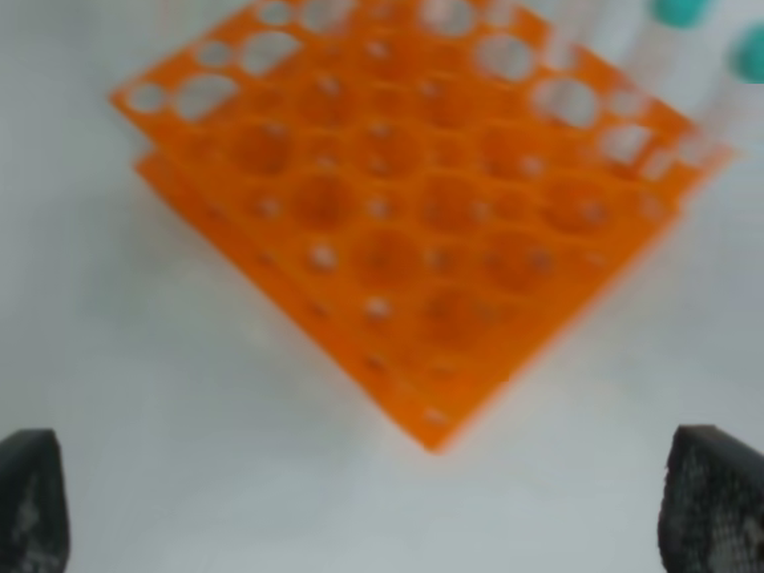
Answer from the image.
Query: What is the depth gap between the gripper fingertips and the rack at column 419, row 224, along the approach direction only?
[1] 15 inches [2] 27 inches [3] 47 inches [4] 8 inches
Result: [4] 8 inches
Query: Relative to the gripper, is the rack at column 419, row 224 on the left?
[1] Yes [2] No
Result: [2] No
